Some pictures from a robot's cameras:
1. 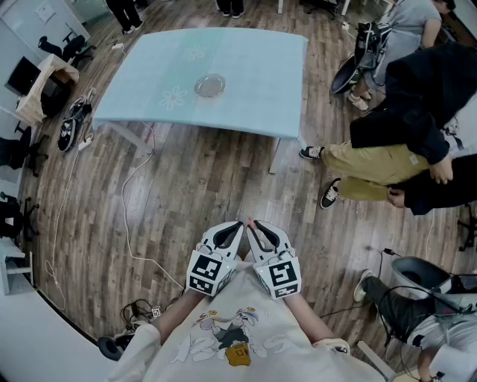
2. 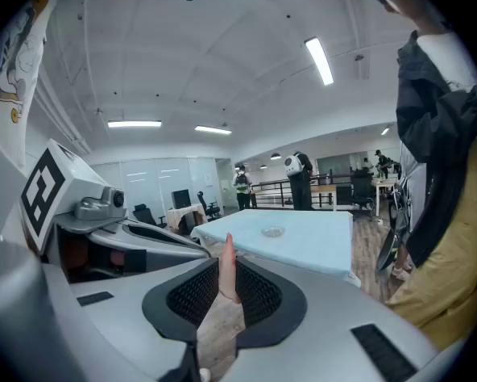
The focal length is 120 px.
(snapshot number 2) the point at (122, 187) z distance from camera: 2.6 m
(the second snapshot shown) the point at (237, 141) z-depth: 4.8 m
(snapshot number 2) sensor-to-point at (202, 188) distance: 4.0 m
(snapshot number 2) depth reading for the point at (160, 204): 3.2 m
